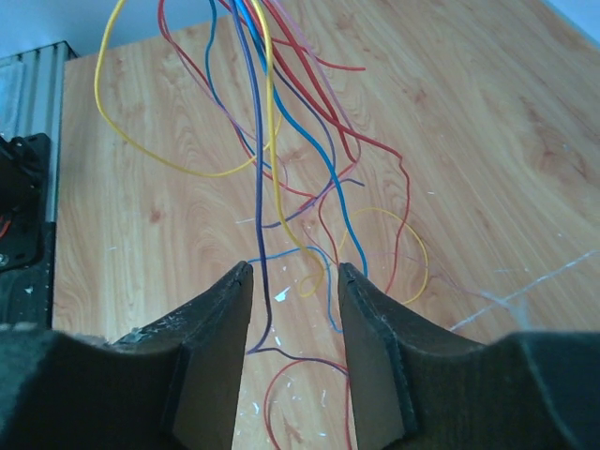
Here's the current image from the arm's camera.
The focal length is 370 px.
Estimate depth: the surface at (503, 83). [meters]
The surface at (503, 83) sits about 0.453 m away.
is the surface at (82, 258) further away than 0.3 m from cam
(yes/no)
yes
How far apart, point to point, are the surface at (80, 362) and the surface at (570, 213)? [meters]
Straight line: 0.439 m.
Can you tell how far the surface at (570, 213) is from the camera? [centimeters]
It's about 36.0 cm away.
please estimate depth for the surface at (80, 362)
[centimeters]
The depth is 3.3 cm.
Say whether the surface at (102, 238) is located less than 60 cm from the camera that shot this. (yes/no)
yes
